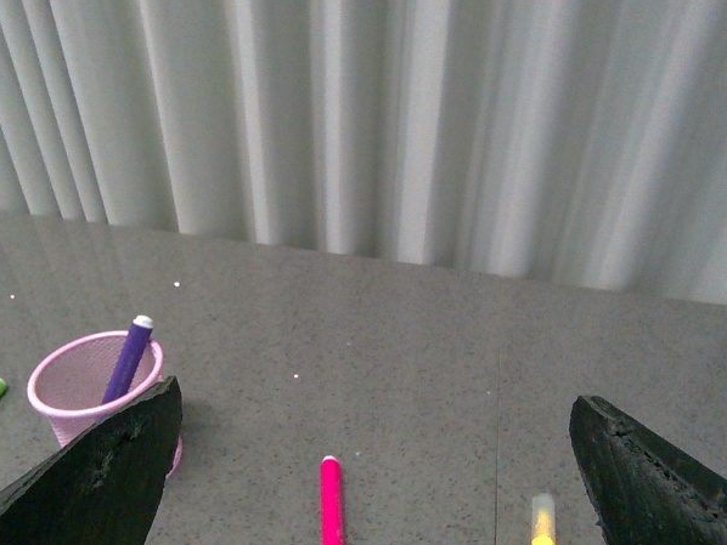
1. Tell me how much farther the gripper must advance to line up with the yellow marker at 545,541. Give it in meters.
0.120 m
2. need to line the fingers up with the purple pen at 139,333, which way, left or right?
Left
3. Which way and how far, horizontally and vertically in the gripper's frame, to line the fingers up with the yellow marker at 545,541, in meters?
0.130 m right, then 0.233 m down
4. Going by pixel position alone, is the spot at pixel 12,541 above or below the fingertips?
Below
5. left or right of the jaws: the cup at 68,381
Left
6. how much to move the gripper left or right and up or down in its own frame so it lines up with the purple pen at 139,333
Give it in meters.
0.152 m left, then 0.128 m down
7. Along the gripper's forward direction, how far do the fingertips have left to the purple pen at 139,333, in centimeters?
21.1 cm
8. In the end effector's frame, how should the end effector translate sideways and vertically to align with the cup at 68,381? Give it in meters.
0.212 m left, then 0.168 m down
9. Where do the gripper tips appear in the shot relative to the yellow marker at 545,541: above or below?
Above
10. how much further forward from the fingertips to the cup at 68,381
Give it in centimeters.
20.5 cm
